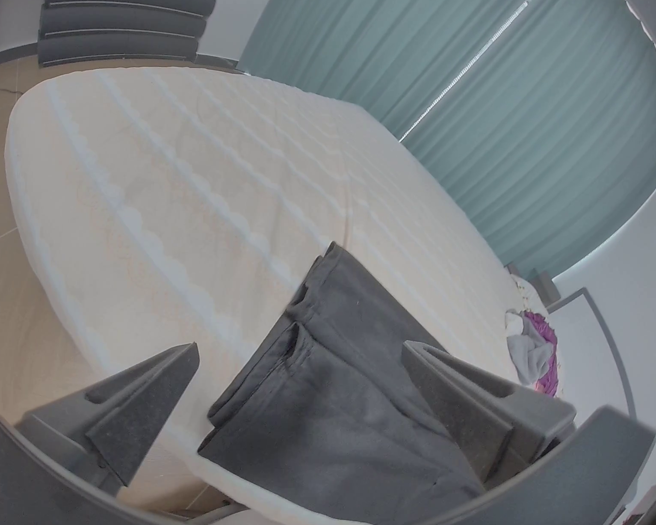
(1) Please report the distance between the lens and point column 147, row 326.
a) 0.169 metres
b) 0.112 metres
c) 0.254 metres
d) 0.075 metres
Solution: b
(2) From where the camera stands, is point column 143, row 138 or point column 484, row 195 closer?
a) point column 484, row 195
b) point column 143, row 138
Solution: b
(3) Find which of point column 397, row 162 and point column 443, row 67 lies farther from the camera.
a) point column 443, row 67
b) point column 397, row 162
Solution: a
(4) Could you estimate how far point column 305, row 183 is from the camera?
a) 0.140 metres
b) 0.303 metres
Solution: b
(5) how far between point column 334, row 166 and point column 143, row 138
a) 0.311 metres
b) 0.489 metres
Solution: a
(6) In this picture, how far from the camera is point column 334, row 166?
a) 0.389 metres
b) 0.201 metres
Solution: a
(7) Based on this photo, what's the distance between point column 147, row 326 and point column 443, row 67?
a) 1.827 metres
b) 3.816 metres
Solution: a
